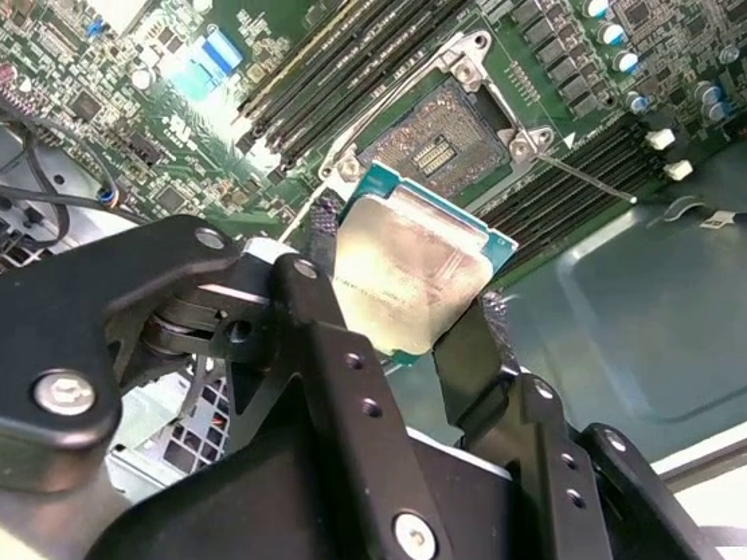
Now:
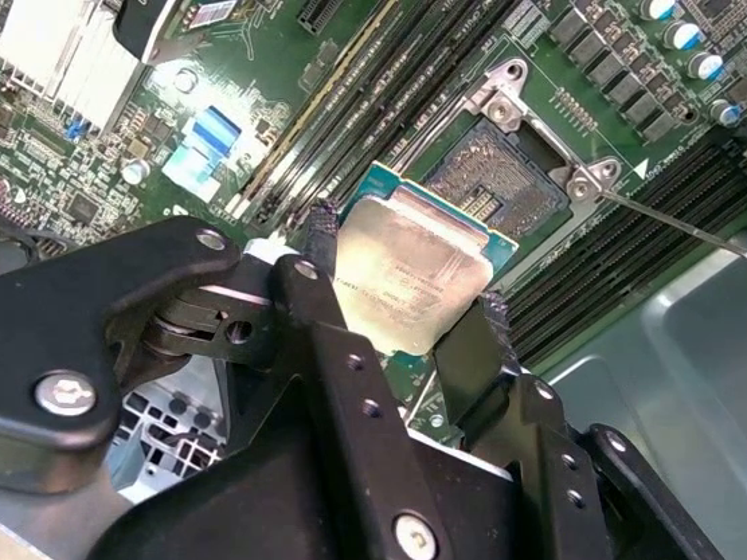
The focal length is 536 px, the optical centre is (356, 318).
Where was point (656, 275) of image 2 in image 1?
[570, 232]
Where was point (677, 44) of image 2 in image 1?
[606, 40]
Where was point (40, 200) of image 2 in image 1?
[45, 92]
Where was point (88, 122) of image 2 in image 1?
[106, 25]
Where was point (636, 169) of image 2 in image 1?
[565, 140]
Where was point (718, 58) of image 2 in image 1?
[634, 57]
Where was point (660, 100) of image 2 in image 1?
[589, 84]
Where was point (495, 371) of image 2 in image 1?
on the gripper
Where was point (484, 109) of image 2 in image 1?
[452, 69]
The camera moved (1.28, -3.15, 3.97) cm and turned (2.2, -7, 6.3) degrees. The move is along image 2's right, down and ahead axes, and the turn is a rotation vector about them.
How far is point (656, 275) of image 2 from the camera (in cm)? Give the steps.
In image 1: (570, 232)
Lens distortion: small
With the camera's turn undone = (570, 232) rotated by (-2.2, 7, -6.3) degrees = (638, 221)
Disparity in y = 221 - 275 = -54 px
Pixels from centre = 221 - 318 = -97 px
Depth = (focal length · move down - pixels from centre · move ahead) / disparity = (536 · (-3.15) - (-97) · 3.97) / (-54) = (-1688.4 - (-385.09)) / (-54) = -1303.31 / (-54) = 24.1 cm
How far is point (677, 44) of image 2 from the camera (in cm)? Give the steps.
In image 1: (606, 40)
Lens distortion: small
With the camera's turn undone = (606, 40) rotated by (-2.2, 7, -6.3) degrees = (651, 19)
Disparity in x = 651 - 677 = -26 px
Pixels from centre = 651 - 356 = 295 px
Depth = (focal length · move right - pixels from centre · move ahead) / disparity = (536 · 1.28 - 295 · 3.97) / (-26) = (686.08 - 1171.15) / (-26) = -485.07 / (-26) = 18.7 cm
